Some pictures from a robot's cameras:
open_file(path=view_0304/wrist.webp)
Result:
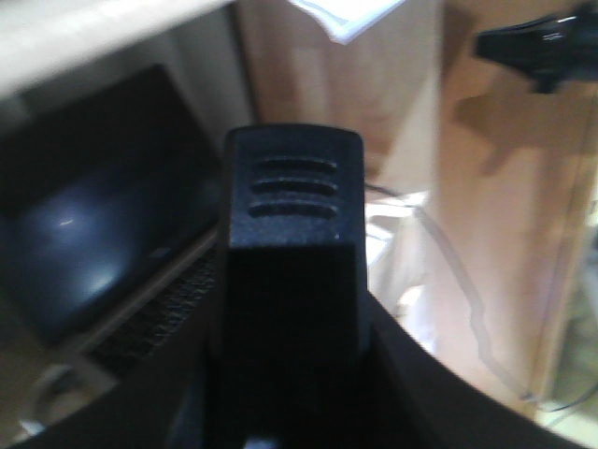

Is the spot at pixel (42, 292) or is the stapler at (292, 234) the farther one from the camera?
Of the spot at pixel (42, 292) and the stapler at (292, 234), the more distant from the viewpoint is the spot at pixel (42, 292).
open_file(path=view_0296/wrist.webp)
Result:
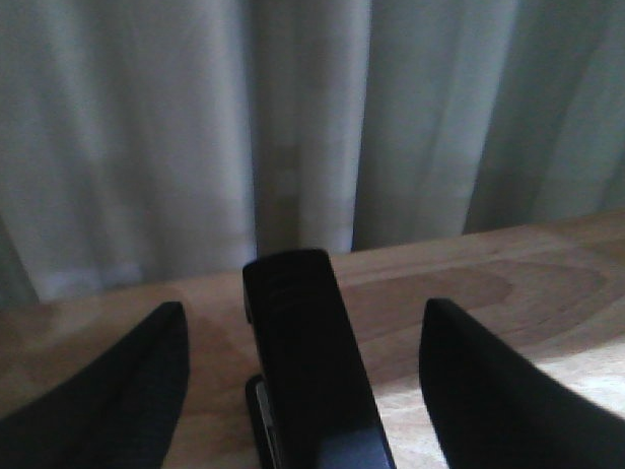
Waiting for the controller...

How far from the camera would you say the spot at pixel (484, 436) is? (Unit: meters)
Relative to the camera, the spot at pixel (484, 436) sits at a depth of 0.088 metres.
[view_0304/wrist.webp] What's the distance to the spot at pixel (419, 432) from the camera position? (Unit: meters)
The depth at the spot at pixel (419, 432) is 0.080 metres.
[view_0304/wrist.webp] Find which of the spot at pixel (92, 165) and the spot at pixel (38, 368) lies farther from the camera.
Seen from the camera, of the spot at pixel (92, 165) and the spot at pixel (38, 368) the further one is the spot at pixel (92, 165).
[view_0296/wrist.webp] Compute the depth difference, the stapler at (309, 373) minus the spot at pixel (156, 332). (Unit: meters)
The additional distance from the camera to the stapler at (309, 373), beyond the spot at pixel (156, 332), is 0.083 metres.
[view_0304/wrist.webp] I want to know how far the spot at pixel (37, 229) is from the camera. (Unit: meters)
Looking through the camera, the spot at pixel (37, 229) is about 0.487 metres away.
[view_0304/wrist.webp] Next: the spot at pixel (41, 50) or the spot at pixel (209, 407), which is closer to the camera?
Out of the spot at pixel (41, 50) and the spot at pixel (209, 407), closest to the camera is the spot at pixel (209, 407).
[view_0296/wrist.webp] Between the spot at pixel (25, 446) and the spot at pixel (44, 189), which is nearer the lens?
Of the spot at pixel (44, 189) and the spot at pixel (25, 446), the lower depth value goes to the spot at pixel (25, 446).
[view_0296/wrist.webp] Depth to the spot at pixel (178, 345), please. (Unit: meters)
Along the camera's viewing axis, the spot at pixel (178, 345) is 0.108 metres out.
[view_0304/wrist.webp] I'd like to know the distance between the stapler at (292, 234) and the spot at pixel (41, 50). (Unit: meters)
The segment joining the stapler at (292, 234) and the spot at pixel (41, 50) has a length of 0.121 metres.
